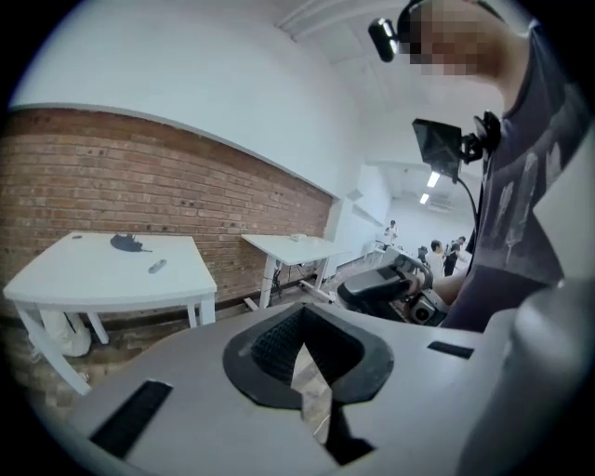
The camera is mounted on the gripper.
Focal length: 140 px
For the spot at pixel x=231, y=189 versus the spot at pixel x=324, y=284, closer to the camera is the spot at pixel x=231, y=189.
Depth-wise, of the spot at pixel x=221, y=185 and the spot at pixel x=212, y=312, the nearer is the spot at pixel x=212, y=312.
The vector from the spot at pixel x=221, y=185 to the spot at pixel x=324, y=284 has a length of 198.7 centimetres.
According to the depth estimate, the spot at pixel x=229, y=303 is 118.2 centimetres from the camera.
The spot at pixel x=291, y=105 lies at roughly 93.5 centimetres from the camera.
